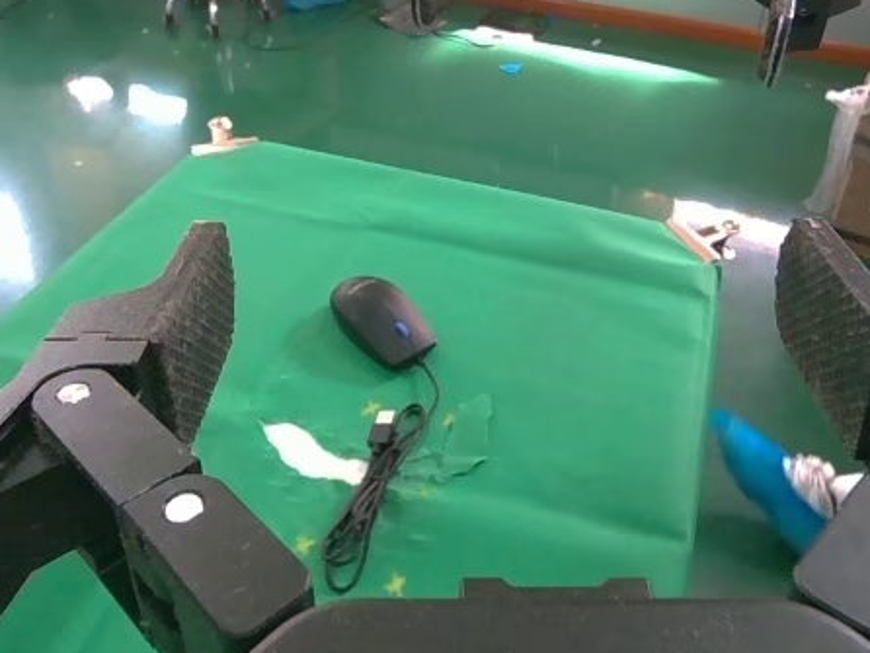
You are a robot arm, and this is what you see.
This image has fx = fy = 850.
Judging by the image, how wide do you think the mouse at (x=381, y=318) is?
I'd estimate 57 millimetres.

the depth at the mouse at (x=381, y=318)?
About 676 millimetres from the camera.

